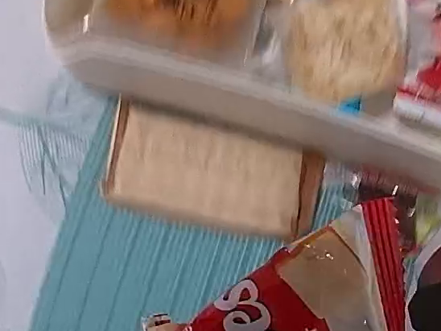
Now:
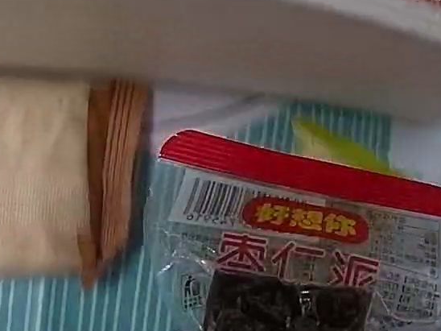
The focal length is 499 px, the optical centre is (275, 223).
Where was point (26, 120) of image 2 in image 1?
[274, 162]
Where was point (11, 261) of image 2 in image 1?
[257, 226]
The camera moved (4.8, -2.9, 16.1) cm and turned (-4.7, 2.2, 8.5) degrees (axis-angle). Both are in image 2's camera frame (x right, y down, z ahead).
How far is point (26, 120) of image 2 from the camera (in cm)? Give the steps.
In image 1: (274, 162)
Lens distortion: too large to triangulate
Estimated depth ≈ 12.1 cm
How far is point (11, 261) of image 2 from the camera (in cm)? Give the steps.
In image 1: (257, 226)
Lens distortion: too large to triangulate
Estimated depth ≈ 11.8 cm
